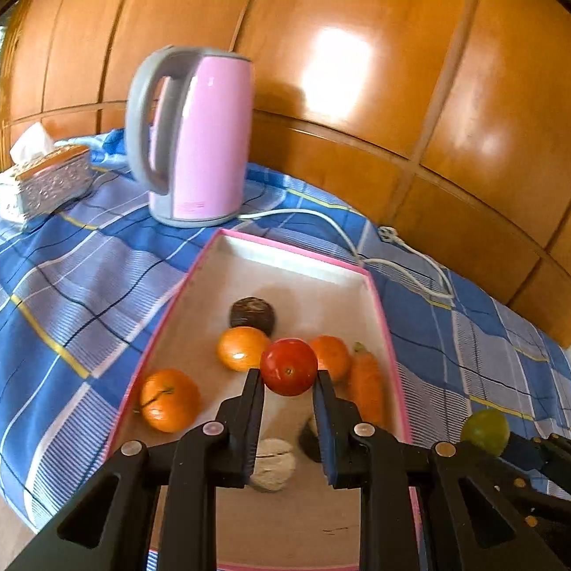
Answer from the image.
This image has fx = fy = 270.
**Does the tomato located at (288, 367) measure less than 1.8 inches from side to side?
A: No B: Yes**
B: Yes

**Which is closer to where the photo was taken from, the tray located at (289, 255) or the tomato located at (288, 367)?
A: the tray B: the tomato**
B: the tomato

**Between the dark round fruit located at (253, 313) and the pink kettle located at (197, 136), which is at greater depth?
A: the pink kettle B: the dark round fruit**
A: the pink kettle

